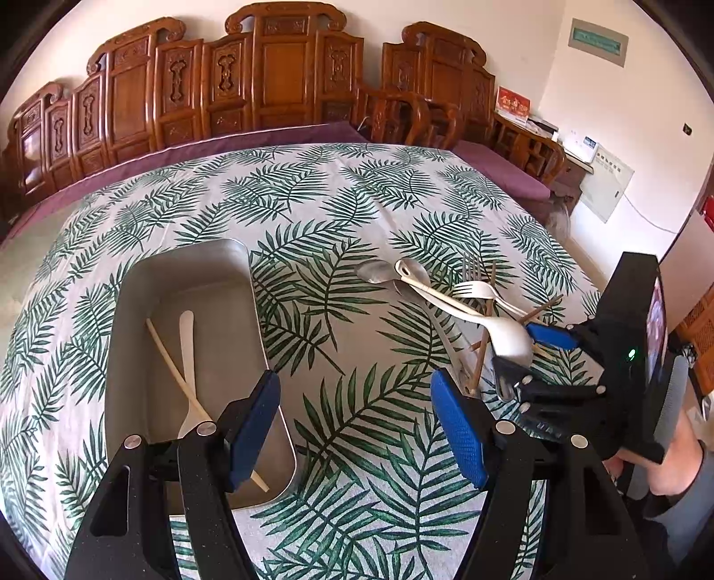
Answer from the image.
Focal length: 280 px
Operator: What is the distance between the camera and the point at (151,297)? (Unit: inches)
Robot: 8.3 inches
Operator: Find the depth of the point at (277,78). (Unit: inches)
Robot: 32.5 inches
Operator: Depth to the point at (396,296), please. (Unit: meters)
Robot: 0.273 meters
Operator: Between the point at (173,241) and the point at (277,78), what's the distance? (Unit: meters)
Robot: 1.022 meters
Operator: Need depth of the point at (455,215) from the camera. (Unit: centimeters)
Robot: 39.8 centimeters
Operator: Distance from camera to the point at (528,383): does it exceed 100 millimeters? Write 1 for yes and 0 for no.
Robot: 1
